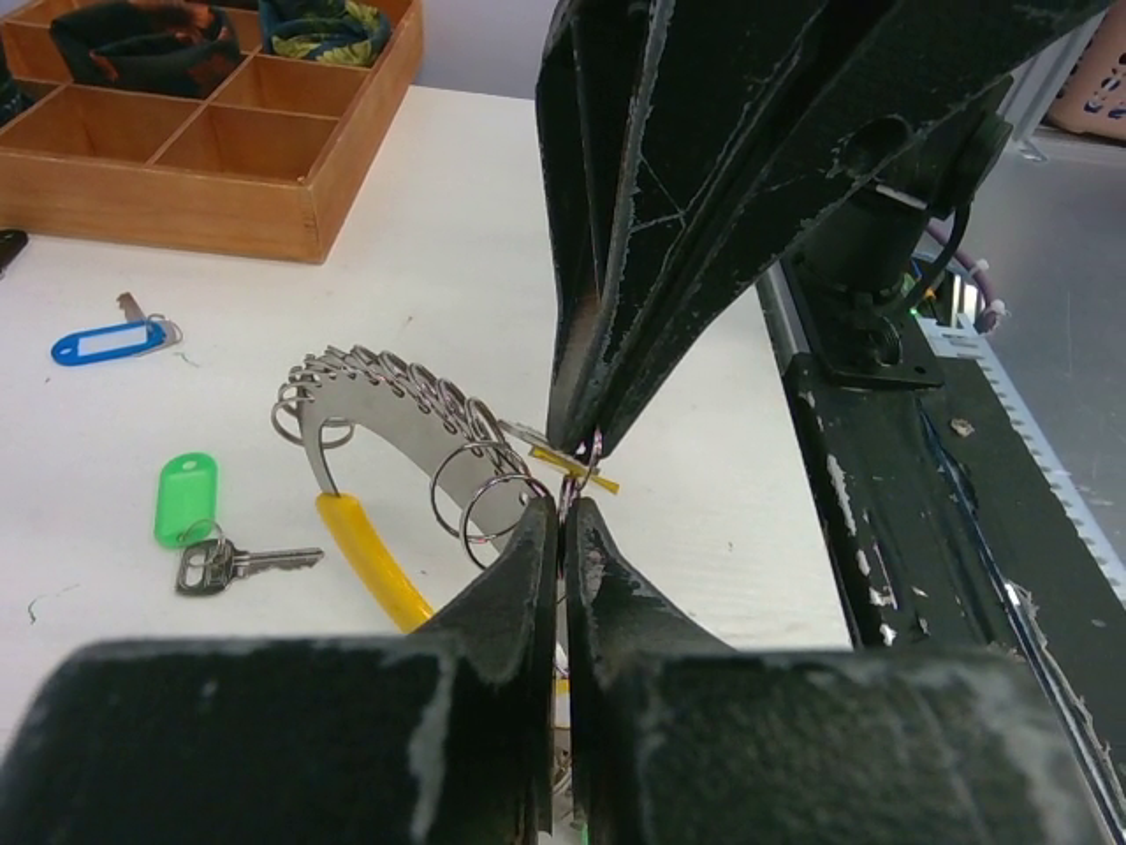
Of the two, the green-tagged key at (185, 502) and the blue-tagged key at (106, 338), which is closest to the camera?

the green-tagged key

